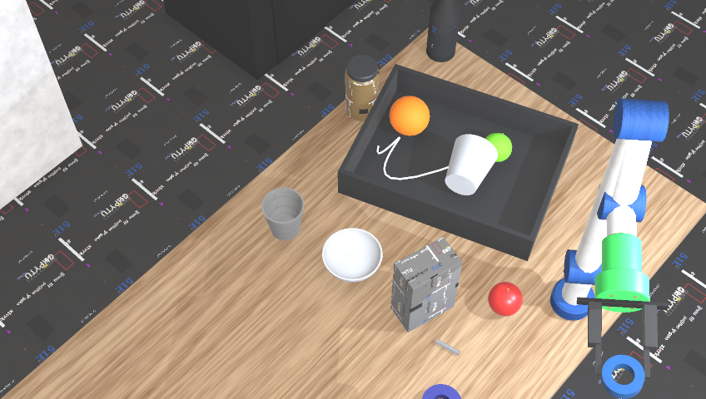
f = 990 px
depth from camera for the cup at 469,164
1: 1.9 meters
2: 2.8 meters
1: 1.9 meters

The spot at 578,292 — depth?
1: 1.2 meters
2: 1.8 meters
2: 1.8 meters

Is it the spot at 614,341 or the box at 425,283 that's farther from the camera?
1: the spot at 614,341
2: the box at 425,283
1: the spot at 614,341

I need the actual distance from the cup at 469,164 to the box at 425,283, not the on-screen one.
1: 0.5 meters
2: 0.3 meters
3: 0.8 meters
4: 1.3 meters
2: 0.3 meters

How far into the scene is the spot at 518,234, counting from the camera?
1: 1.8 meters
2: 1.0 meters
1: 1.8 meters

